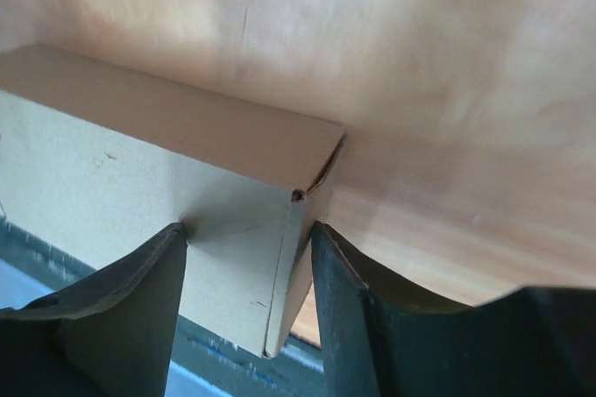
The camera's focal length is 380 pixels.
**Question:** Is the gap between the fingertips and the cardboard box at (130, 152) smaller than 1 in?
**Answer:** no

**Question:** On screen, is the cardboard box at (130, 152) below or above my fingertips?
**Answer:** above

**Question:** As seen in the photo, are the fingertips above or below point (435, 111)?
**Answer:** below

